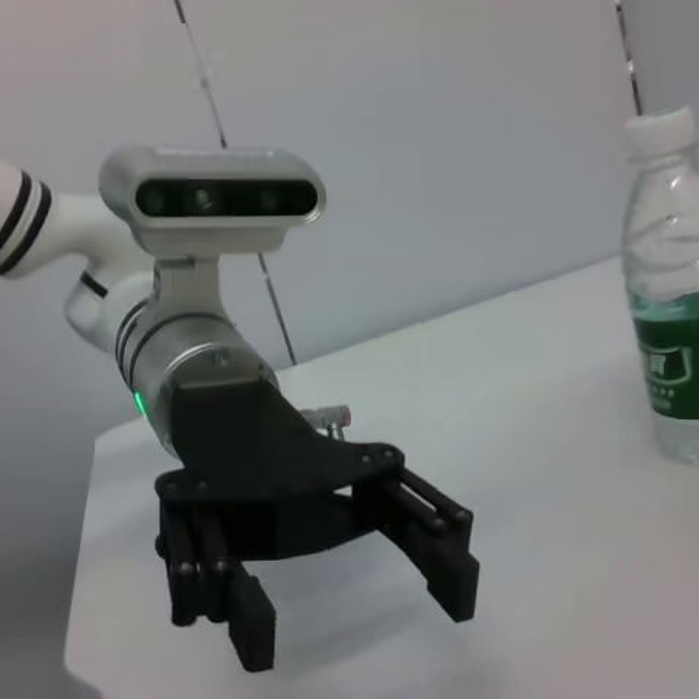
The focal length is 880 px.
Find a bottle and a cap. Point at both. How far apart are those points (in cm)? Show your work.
Bottle: pixel (685, 254), depth: about 41.7 cm
Cap: pixel (669, 131), depth: about 41.0 cm
Gap across the image: about 5.6 cm
Depth gap = 41.7 - 41.0 = 0.7 cm
Straight-line distance = sqrt(gap across the image^2 + depth gap^2) = sqrt(5.6^2 + 0.7^2) = 5.6 cm
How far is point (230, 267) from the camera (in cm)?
83.4
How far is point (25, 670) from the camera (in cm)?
88.4
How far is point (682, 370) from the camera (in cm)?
43.3
